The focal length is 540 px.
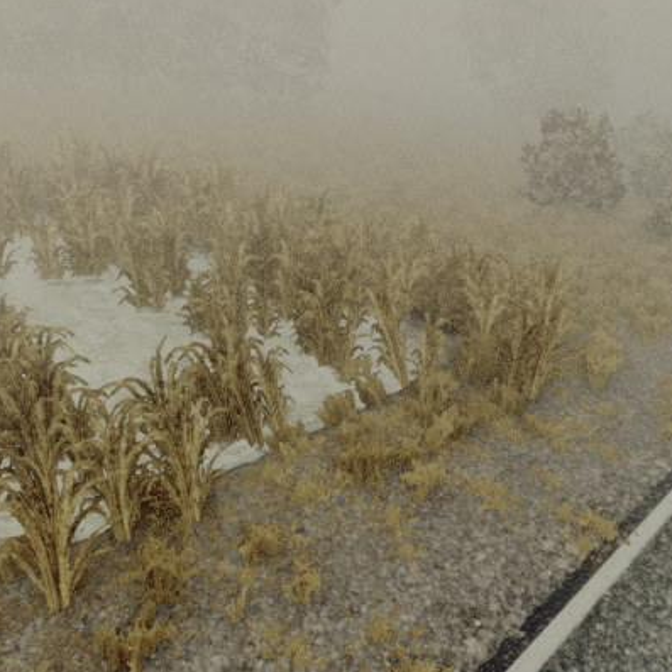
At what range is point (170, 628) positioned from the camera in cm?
484

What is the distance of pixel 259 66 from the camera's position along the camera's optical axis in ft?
103

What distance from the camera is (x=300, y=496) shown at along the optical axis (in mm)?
6259

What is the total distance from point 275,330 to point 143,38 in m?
24.9

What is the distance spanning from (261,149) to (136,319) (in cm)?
1415

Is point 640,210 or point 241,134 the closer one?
point 640,210

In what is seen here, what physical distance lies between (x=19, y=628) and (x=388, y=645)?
118 inches

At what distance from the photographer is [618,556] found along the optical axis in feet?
18.8

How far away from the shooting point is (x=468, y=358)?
354 inches

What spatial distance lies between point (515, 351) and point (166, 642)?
5.68 m

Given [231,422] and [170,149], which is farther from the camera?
[170,149]

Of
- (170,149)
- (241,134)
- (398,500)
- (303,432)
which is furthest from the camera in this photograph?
(241,134)

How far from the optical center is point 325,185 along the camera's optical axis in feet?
59.9

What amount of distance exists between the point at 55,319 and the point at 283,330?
13.7ft

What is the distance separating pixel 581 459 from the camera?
285 inches

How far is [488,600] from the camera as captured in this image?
5.36 metres

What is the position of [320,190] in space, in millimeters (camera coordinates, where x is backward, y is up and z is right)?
(-17388, 4824, -459)

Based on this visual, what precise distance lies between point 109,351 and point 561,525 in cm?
751

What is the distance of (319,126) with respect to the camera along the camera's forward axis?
30.9 meters

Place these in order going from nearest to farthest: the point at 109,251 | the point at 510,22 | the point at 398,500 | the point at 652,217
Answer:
the point at 398,500 → the point at 109,251 → the point at 652,217 → the point at 510,22

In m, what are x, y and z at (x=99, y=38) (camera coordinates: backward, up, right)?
(-27.77, 15.70, -12.35)

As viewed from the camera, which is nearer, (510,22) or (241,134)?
(241,134)
